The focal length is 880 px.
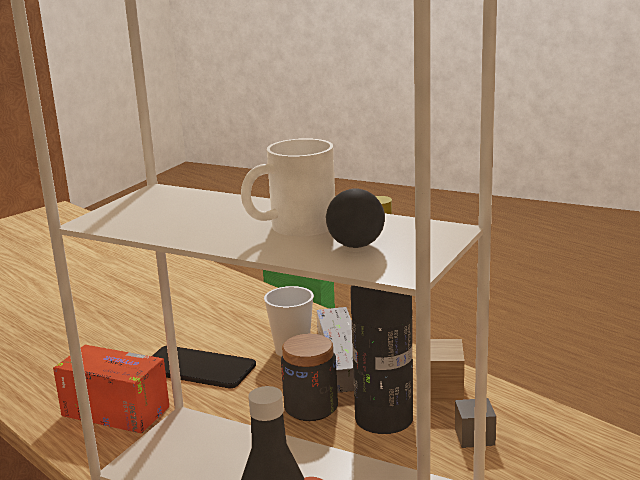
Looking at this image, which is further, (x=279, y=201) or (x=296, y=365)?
(x=296, y=365)

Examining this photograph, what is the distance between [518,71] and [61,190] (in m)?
2.779

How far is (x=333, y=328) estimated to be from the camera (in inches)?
51.92

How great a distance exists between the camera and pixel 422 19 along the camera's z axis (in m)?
0.663

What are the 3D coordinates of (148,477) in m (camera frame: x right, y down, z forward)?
(-0.204, 0.282, 1.046)

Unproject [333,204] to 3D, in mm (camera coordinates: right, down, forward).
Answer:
(13, -33, 830)

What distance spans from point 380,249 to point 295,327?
1.552 feet

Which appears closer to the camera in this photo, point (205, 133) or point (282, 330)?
point (282, 330)

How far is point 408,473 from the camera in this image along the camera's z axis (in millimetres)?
1030

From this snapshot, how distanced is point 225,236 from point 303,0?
3.960 m

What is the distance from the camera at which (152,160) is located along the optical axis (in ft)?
3.483

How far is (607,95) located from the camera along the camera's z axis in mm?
4096

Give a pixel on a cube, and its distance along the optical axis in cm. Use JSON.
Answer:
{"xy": [446, 370], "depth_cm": 116.6}

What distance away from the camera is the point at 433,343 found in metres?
1.207

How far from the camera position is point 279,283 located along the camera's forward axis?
322.8cm

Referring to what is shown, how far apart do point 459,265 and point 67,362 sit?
2.691 m

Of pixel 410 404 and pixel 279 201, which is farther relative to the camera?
pixel 410 404

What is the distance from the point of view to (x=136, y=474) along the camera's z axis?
3.452 ft
